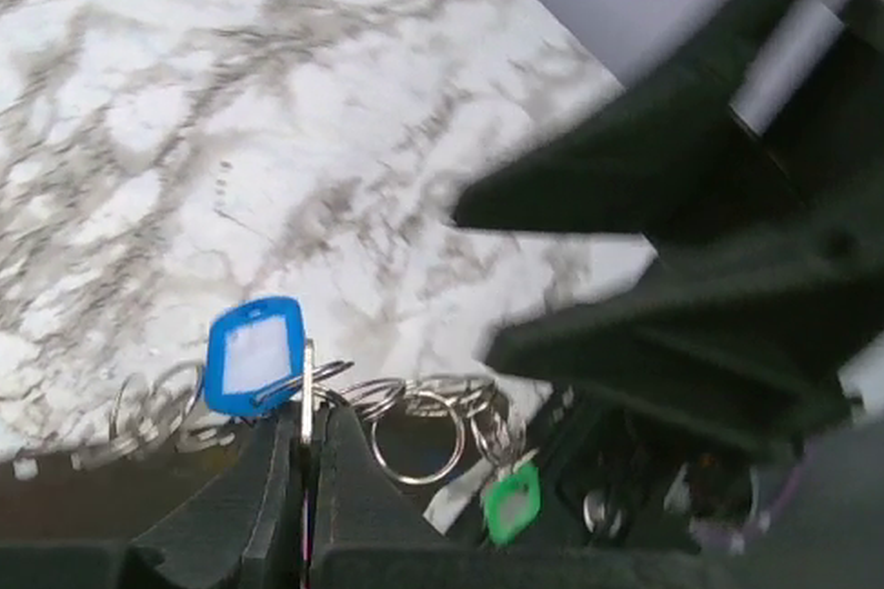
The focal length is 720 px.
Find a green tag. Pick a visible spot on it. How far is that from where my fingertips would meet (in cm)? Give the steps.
Where the fingertips would meet: pixel (313, 421), depth ≈ 14.9 cm
Green tag: pixel (512, 502), depth ≈ 47.3 cm
Ahead = object depth − fingertip depth = 47.3 − 14.9 = 32.4 cm
Right of the fingertips ≈ 11.7 cm
Down from the fingertips ≈ 9.6 cm
Total distance = √(ahead² + right² + down²) = √(32.4² + 11.7² + 9.6²) = 35.8 cm
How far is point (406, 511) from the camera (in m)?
0.088
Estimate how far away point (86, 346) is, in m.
0.416
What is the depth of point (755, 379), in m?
0.183
